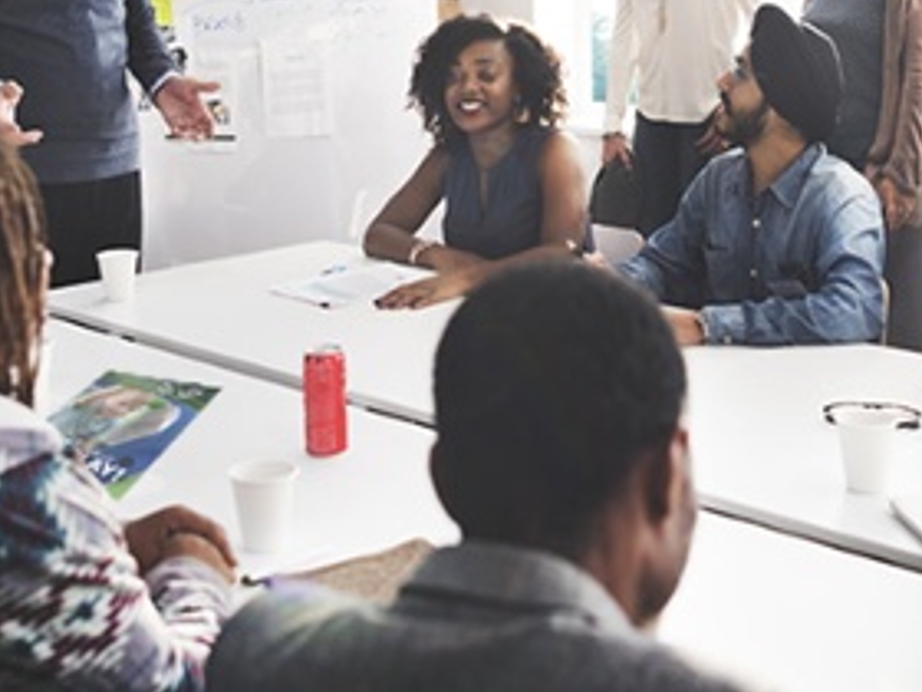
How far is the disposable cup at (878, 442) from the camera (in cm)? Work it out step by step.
Endpoints: (823, 417), (921, 417)
True size ≈ 13.1 cm
Size in the image = 921 - 823 = 98 px
Focal length ≈ 1640 px
Depth = focal length * true size / size in the image = 1640 * 13.1 / 98 = 219.2 cm
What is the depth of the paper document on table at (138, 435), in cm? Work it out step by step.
Endpoints: (111, 496), (219, 388)
True size ≈ 24.0 cm
Size in the image = sqrt((219 - 111)^2 + (496 - 388)^2) = 153 px
Depth = focal length * true size / size in the image = 1640 * 24.0 / 153 = 257.3 cm
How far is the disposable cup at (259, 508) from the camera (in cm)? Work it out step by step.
Endpoints: (263, 459), (263, 557)
True size ≈ 12.0 cm
Size in the image = 557 - 459 = 98 px
Depth = focal length * true size / size in the image = 1640 * 12.0 / 98 = 200.8 cm
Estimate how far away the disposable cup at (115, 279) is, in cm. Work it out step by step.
Endpoints: (118, 248), (117, 303)
True size ≈ 11.8 cm
Size in the image = sqrt((118 - 117)^2 + (303 - 248)^2) = 55 px
Depth = focal length * true size / size in the image = 1640 * 11.8 / 55 = 351.9 cm
